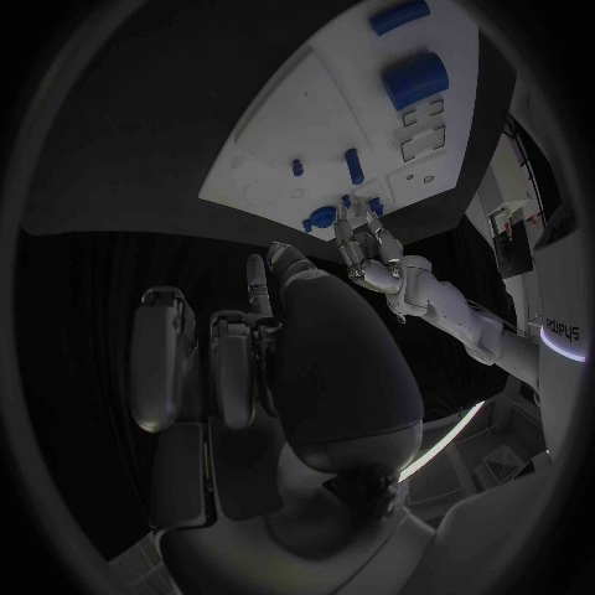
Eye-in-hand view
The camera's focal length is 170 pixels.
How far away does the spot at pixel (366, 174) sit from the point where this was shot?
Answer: around 23.3 cm
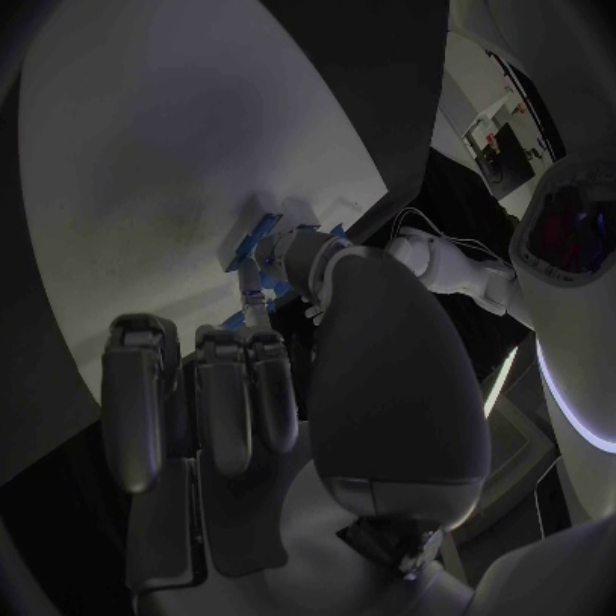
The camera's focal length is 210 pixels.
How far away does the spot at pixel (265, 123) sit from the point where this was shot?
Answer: around 7.5 cm
